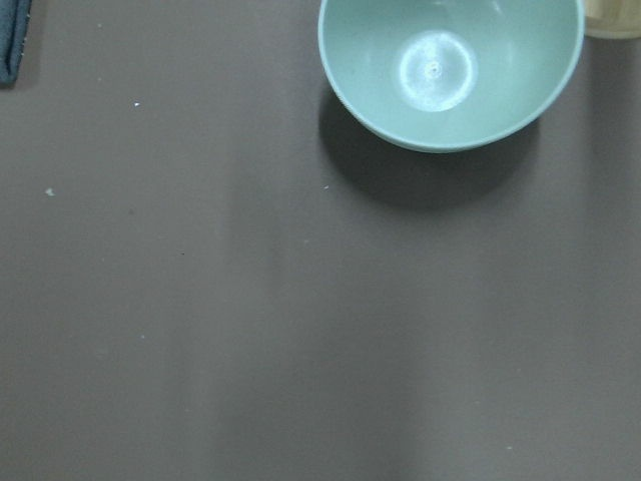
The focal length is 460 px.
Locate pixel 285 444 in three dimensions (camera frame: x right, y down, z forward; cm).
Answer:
(-2.2, 13.1, 29.5)

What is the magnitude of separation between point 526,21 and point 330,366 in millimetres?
250

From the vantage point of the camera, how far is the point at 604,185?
287 millimetres

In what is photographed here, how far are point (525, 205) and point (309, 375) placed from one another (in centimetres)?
17.4

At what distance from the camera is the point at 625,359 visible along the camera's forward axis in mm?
274

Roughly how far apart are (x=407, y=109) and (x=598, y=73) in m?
0.124

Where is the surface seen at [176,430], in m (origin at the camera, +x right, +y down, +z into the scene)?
(-0.096, 0.128, 0.309)

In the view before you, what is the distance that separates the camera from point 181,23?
13.58 inches

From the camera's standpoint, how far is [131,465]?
31.1 cm

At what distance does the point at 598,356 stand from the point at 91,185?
35.7 centimetres

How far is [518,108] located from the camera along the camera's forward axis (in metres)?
0.277

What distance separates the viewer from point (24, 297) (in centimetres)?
33.5

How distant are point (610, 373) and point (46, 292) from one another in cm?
37.7

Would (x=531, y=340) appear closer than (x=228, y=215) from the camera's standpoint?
Yes

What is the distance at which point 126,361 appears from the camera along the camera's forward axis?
31.9 centimetres

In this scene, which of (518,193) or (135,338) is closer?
(518,193)

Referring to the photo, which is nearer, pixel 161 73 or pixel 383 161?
pixel 383 161

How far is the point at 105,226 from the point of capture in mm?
333

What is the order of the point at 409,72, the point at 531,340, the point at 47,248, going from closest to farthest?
the point at 531,340 < the point at 409,72 < the point at 47,248

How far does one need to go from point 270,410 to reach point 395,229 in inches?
5.59

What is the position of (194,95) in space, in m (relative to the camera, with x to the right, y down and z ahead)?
(-0.091, -0.103, 0.333)

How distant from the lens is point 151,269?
324 mm

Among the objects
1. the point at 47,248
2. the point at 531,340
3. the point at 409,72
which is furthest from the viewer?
the point at 47,248
